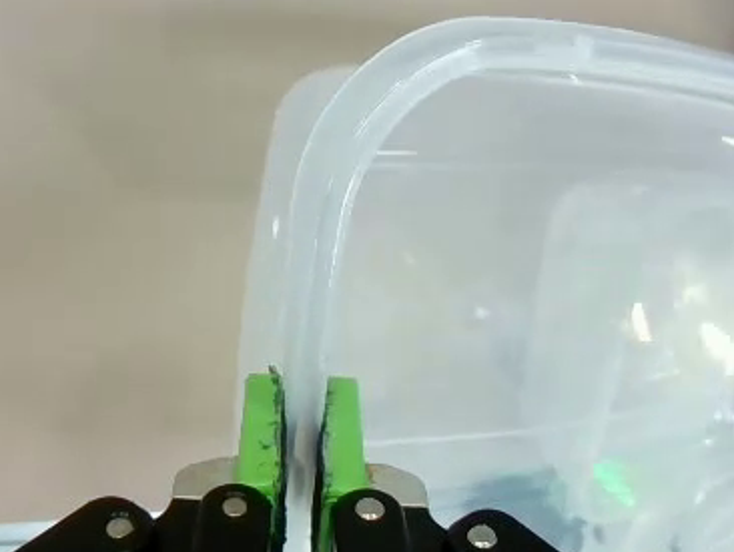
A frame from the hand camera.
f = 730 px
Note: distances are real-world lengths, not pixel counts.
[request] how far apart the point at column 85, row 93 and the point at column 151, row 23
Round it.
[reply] Between the point at column 85, row 93 and the point at column 151, row 23, the distance is 4 cm.
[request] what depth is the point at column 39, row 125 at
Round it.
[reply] The z-distance from the camera to the point at column 39, row 125 is 30 cm.
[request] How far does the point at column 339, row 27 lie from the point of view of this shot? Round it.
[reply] In this image, the depth of the point at column 339, row 27 is roughly 34 cm.
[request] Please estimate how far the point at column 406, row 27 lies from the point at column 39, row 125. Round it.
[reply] The Euclidean distance from the point at column 406, row 27 to the point at column 39, row 125 measures 19 cm.
